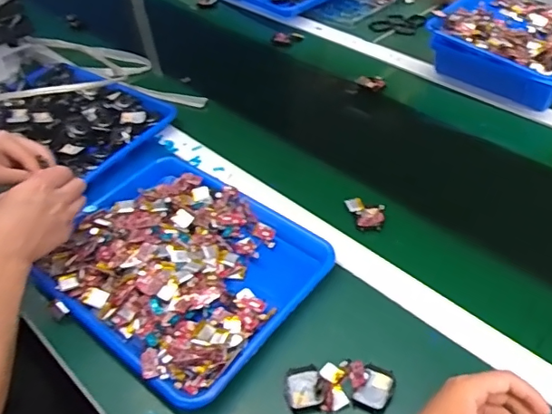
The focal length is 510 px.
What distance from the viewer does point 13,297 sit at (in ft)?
1.833

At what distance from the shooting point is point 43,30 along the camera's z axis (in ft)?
3.497

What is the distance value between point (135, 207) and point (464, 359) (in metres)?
0.437

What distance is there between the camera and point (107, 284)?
606 mm

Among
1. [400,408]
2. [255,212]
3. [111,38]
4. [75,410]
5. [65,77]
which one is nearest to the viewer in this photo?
[400,408]

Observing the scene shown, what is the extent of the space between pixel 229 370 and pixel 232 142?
46.0 centimetres

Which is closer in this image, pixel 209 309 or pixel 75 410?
pixel 209 309

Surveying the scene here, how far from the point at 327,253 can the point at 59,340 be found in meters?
0.325

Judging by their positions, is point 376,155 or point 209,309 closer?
point 209,309

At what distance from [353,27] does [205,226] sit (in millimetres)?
588

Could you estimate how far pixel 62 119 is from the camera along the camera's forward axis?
2.854 feet

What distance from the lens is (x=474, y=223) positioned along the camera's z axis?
1.341 m

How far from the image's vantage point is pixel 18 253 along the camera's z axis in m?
0.560

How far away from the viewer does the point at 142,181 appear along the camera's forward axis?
73.2 cm

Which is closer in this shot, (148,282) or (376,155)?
(148,282)

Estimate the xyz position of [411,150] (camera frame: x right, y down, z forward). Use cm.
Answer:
(38.5, -15.9, 139.7)

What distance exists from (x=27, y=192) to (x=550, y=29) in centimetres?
88.8

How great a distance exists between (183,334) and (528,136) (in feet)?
2.156

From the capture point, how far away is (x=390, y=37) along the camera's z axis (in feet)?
3.327

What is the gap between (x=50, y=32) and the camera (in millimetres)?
1094

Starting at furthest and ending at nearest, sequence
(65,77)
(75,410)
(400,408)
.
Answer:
(65,77)
(75,410)
(400,408)

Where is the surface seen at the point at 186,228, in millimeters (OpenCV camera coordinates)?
(-111, 27, 653)

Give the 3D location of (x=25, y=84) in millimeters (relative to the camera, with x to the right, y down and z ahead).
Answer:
(-446, -221, 947)
